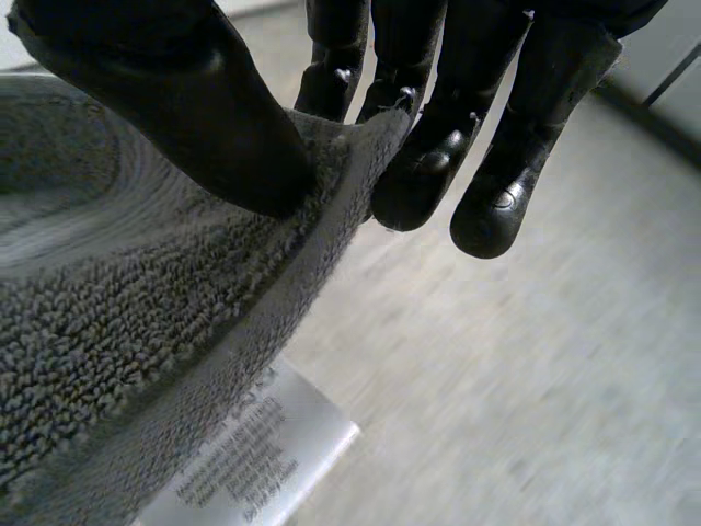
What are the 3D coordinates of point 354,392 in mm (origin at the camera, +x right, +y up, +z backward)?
(11, -189, -612)

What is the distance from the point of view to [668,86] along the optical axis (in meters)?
0.998

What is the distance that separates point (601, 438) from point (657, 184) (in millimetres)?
629

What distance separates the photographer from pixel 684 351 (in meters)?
0.744

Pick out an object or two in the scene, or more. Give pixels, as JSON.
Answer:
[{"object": "towel", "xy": [111, 330]}, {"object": "white care label", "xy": [264, 449]}]

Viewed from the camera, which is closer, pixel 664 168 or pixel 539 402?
pixel 539 402

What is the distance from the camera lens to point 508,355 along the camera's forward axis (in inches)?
26.89

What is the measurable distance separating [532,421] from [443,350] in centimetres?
16.4

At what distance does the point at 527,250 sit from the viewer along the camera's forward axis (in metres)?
0.799

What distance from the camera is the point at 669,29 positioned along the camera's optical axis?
938 mm

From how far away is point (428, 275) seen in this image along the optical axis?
2.406 feet

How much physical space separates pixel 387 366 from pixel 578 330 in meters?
0.348

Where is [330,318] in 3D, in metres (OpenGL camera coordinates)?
(-0.025, -0.091, -0.665)

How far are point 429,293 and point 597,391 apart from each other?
304 mm

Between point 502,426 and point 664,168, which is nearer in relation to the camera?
point 502,426

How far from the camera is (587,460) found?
620 millimetres

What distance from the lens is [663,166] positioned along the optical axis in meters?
0.996
